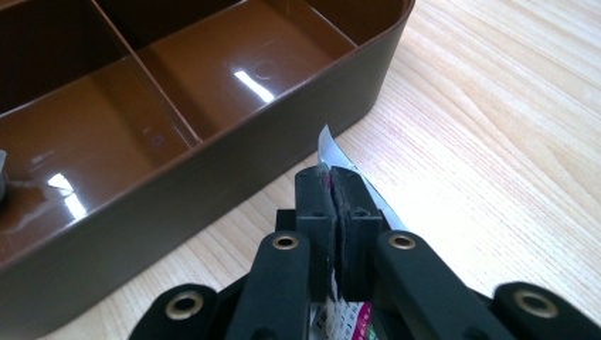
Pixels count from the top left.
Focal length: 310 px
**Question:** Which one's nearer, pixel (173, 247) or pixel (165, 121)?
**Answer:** pixel (173, 247)

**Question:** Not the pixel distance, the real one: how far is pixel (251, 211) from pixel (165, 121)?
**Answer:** ~74 mm

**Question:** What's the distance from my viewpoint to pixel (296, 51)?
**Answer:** ~200 mm

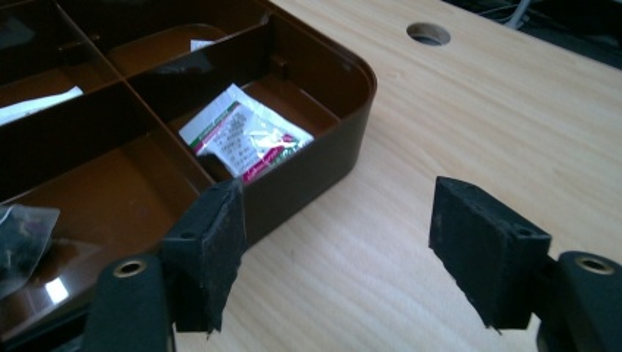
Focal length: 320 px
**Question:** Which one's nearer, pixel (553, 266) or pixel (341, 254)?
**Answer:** pixel (553, 266)

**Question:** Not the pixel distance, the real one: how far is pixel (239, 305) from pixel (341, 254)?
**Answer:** ~65 mm

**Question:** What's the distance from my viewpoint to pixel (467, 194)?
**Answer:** ~85 mm

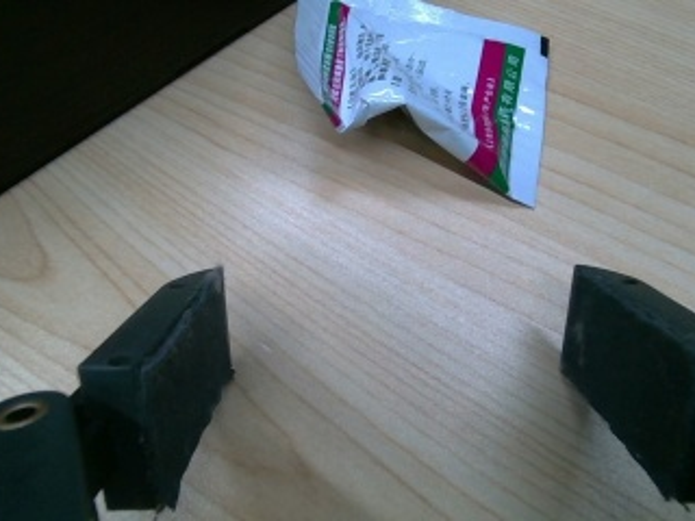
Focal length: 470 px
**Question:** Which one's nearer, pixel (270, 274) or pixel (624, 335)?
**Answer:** pixel (624, 335)

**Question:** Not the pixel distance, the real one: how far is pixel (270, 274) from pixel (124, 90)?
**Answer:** ~73 mm

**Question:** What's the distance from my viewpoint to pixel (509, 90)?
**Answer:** ~139 mm

